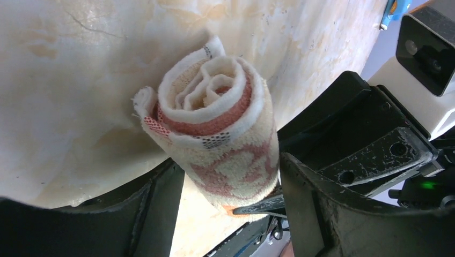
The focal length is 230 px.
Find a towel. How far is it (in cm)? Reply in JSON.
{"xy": [206, 116], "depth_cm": 9.3}
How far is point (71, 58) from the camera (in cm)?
8.6
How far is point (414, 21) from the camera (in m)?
0.124
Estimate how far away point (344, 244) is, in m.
0.065
